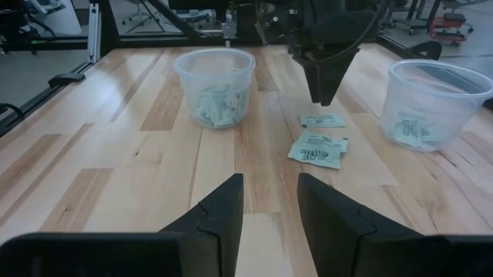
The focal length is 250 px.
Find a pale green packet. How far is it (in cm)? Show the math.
Location: (326, 120)
Opposite edges: (301, 122), (343, 120)
Span in the image = sqrt((343 - 301)**2 + (122 - 120)**2) = 42 px
Physical span ~ 6.4 cm
Depth = focal length * physical span / span in the image = 250 * 6.4 / 42 = 38.1 cm
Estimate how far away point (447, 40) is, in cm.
349.3
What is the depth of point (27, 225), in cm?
22.8
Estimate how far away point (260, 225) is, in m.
0.23
